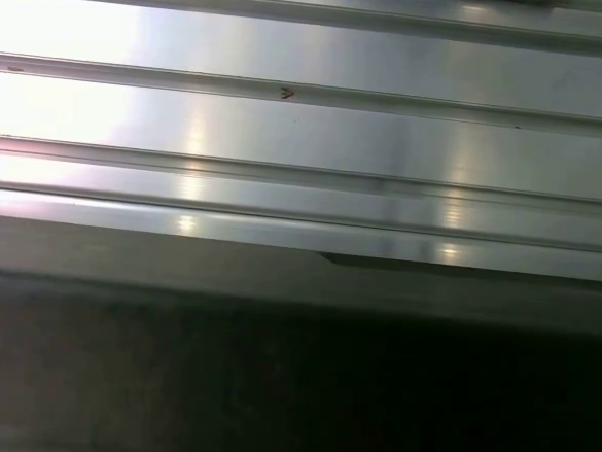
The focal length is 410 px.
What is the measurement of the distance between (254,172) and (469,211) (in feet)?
0.364

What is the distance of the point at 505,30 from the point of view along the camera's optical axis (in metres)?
0.196

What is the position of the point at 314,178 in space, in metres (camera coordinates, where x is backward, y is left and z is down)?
(-0.207, -0.007, -0.024)

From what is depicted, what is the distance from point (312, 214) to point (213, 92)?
0.078m

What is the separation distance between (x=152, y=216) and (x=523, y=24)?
0.206 metres

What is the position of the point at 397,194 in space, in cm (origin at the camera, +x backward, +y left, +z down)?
(-20.7, -4.9, -1.6)

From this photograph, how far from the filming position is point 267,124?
0.203 metres

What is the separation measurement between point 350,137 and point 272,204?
51 millimetres

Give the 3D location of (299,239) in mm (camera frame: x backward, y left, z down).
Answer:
(-208, 1, 7)

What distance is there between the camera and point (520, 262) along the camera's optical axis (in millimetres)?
208

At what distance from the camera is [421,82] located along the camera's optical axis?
198 mm

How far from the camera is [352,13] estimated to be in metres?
0.198

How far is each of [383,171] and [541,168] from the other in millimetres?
81

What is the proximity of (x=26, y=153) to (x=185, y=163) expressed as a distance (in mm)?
80

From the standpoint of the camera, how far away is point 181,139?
202 mm

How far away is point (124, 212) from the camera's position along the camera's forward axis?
0.206 metres

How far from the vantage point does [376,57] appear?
0.649 feet

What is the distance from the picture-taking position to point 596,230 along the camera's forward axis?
20.8cm
